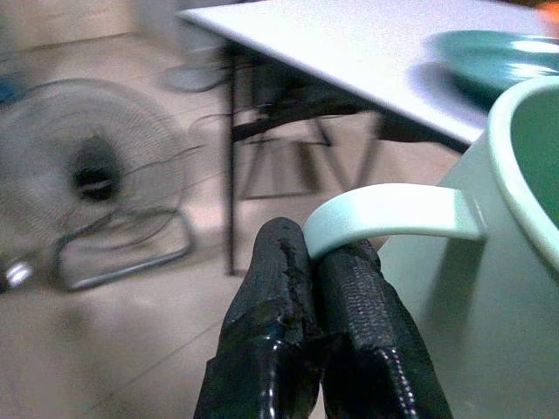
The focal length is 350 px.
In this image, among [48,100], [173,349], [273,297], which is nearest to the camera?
[273,297]

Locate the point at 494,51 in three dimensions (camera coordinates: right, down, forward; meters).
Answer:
(0.254, -0.181, 0.416)

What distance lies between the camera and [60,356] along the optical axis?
0.79 meters

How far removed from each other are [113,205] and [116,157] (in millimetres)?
110

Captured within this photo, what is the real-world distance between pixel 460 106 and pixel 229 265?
2.292ft

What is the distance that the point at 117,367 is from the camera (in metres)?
0.79

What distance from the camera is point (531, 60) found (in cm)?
40.6

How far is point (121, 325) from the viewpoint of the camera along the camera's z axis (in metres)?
0.83

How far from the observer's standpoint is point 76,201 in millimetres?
758

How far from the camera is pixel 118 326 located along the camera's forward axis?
83.2cm

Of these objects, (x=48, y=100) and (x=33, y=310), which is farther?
(x=33, y=310)

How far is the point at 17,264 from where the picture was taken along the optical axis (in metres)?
0.91

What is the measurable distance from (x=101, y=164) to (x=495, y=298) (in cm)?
80.4

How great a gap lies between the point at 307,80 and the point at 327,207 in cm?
34.0

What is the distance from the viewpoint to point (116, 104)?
74.7 cm

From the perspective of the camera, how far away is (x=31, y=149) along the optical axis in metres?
0.70

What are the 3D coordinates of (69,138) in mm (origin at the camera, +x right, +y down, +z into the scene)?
(-444, -142, 744)

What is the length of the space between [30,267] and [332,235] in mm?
1063

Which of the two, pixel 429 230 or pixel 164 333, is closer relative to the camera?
pixel 429 230

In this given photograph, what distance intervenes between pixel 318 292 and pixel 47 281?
1.03 m

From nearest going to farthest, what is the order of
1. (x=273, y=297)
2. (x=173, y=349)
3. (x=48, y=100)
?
(x=273, y=297)
(x=48, y=100)
(x=173, y=349)

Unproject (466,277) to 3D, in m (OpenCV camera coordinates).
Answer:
(0.044, 0.017, 0.084)
